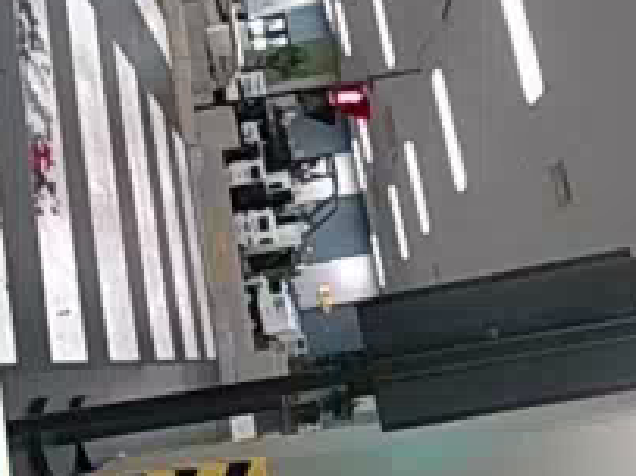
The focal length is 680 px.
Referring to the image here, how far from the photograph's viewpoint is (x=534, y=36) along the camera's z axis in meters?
4.580

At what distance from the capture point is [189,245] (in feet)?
20.163

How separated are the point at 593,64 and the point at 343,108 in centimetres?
360.3

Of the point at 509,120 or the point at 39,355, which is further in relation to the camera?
the point at 509,120

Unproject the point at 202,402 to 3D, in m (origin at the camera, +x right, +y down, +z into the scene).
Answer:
(-0.293, 0.414, 1.677)

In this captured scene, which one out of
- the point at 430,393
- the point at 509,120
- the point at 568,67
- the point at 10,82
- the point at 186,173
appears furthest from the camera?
the point at 186,173

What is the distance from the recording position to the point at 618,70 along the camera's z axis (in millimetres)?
3636

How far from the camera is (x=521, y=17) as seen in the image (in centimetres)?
464.1

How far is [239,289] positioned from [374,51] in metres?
3.047

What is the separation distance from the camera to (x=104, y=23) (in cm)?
438.5

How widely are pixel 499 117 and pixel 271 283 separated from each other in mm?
4248

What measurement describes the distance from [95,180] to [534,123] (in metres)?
2.967

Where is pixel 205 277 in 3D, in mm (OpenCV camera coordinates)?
(-1175, 406, 6932)

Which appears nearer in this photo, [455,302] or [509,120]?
[455,302]

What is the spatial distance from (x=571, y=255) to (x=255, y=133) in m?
4.652

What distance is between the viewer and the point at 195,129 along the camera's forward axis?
7.186m

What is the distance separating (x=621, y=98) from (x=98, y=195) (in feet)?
8.961

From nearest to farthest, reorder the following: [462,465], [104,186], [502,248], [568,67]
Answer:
1. [462,465]
2. [104,186]
3. [568,67]
4. [502,248]

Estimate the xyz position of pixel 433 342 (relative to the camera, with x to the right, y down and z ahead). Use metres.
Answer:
(0.277, 0.260, 1.733)

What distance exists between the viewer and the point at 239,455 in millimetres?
2509

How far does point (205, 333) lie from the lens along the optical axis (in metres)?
6.249

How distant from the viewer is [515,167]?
5380mm

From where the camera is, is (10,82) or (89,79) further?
(89,79)
